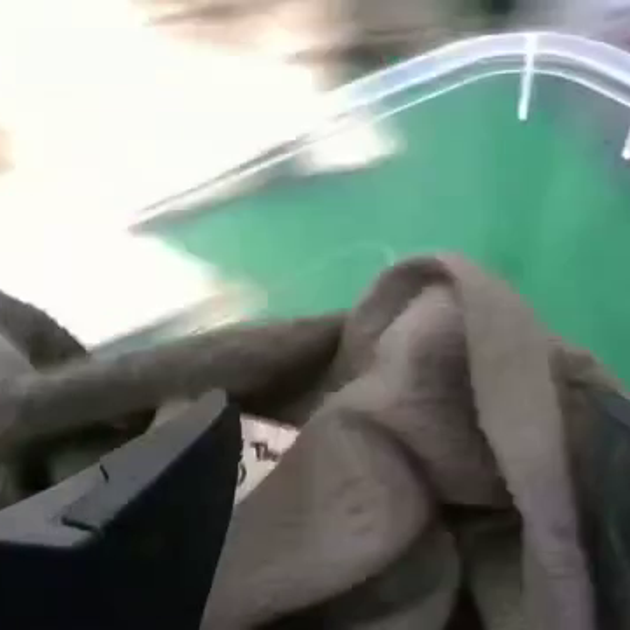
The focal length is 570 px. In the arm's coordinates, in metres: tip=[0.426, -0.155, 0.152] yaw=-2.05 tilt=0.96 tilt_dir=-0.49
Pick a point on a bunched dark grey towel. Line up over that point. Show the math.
Bunched dark grey towel: at (457, 420)
Where the gripper would land: (407, 431)
Error right in the image ≈ 0.010 m
Error up in the image ≈ 0.002 m
Image right, in the arm's axes = (cos(yaw), sin(yaw)) = (cos(-2.05), sin(-2.05)) = (-0.461, -0.887)
Image up, in the arm's axes = (-sin(yaw), cos(yaw)) = (0.887, -0.461)
Move = error right × image right + error up × image up = 0.010 × (-0.461, -0.887) + 0.002 × (0.887, -0.461) = (-0.003, -0.010) m
Target = tip + move = (0.426, -0.155) + (-0.003, -0.010) = (0.423, -0.165) m
Length of the move = √((-0.003)² + (-0.010)²) = 0.010 m
Lined up before the move (within 0.02 m)? 0.010 < 0.02, so yes
